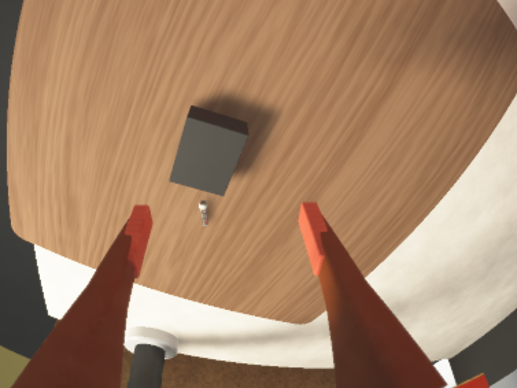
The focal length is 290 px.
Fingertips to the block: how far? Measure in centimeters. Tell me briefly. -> Something like 9.8 cm.
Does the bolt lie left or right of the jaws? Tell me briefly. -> Left, no doubt.
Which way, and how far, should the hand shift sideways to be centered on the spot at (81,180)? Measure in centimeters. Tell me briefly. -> About 12.9 cm to the left, I think.
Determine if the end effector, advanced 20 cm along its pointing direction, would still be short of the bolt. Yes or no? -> No.
